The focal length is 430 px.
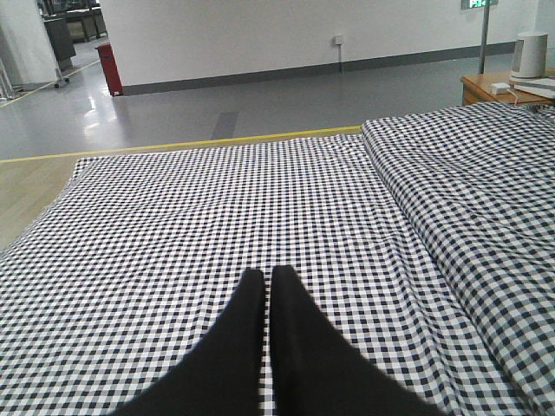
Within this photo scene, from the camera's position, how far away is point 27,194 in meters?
2.670

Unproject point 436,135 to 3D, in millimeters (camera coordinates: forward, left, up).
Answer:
(1222, -481, 156)

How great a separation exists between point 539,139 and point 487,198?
37.0 centimetres

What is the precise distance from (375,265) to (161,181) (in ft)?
2.464

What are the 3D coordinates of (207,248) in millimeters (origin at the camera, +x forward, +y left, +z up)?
(969, 133, -130)

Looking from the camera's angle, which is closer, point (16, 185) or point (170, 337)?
point (170, 337)

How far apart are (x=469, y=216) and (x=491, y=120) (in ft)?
1.812

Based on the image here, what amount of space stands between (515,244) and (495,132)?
21.73 inches

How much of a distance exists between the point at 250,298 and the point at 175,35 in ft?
15.297

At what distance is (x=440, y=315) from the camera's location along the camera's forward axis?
706 millimetres

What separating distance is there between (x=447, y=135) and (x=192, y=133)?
2.379 meters

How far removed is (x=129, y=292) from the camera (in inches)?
33.88

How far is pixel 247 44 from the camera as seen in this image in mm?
4382

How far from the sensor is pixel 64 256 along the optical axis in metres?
1.015

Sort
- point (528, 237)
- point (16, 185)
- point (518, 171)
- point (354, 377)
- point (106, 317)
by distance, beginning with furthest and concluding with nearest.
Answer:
point (16, 185) → point (518, 171) → point (106, 317) → point (528, 237) → point (354, 377)

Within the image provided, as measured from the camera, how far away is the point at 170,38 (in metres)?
4.395

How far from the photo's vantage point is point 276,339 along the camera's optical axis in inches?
3.89

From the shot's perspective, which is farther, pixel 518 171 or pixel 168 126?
pixel 168 126

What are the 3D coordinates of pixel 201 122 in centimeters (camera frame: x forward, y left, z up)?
(353.7, 53.6, 56.1)

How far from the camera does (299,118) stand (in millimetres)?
3333

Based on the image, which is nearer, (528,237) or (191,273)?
(528,237)

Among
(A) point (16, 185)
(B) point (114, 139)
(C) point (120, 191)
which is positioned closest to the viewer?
(C) point (120, 191)

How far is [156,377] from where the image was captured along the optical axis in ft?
2.187
